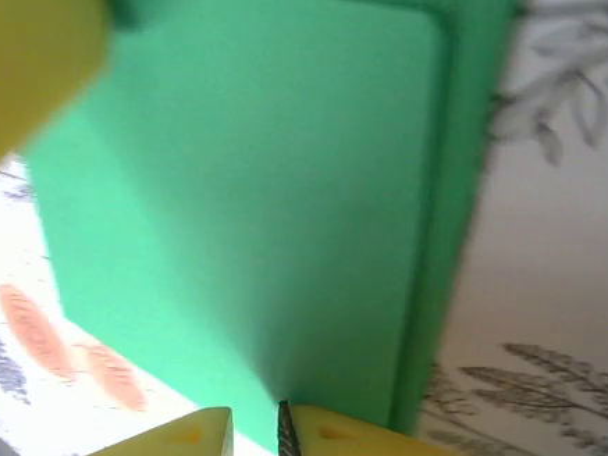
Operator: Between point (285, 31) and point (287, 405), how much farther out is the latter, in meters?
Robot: Relative to point (285, 31), point (287, 405) is further back by 0.02 meters.
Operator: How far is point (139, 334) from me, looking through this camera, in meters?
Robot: From the lens, point (139, 334) is about 0.12 meters away.
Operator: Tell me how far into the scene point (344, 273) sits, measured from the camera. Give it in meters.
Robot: The camera is separated from point (344, 273) by 0.08 meters.
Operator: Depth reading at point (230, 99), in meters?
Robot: Point (230, 99) sits 0.07 meters from the camera.
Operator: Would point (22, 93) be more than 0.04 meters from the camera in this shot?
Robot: yes
